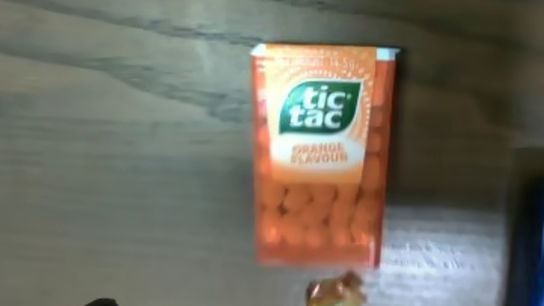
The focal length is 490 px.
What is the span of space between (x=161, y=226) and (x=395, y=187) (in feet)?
0.248

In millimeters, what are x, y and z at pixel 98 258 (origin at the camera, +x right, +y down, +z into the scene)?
(-56, 35, 168)

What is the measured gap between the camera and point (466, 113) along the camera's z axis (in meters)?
0.140

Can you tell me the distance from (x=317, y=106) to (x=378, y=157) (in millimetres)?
22

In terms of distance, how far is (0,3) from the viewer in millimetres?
155

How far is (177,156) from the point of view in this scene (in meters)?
0.157

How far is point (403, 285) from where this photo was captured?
0.155 m

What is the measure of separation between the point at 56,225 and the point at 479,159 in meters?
0.137

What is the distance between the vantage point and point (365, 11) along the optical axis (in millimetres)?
139

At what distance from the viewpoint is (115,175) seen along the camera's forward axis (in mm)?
161

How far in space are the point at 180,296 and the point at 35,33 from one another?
0.093 meters

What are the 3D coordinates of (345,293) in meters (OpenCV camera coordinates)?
(0.024, 0.045, 0.156)

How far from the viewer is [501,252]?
148 mm

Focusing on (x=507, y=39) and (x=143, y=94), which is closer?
(x=507, y=39)

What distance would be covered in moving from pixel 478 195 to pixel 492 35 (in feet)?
0.158

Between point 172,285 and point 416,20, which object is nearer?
point 416,20

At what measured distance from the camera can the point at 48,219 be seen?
16.8cm

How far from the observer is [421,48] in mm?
139

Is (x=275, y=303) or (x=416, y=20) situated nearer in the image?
(x=416, y=20)

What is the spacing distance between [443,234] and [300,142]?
56 millimetres

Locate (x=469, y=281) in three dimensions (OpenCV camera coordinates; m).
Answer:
(0.064, 0.041, 0.151)
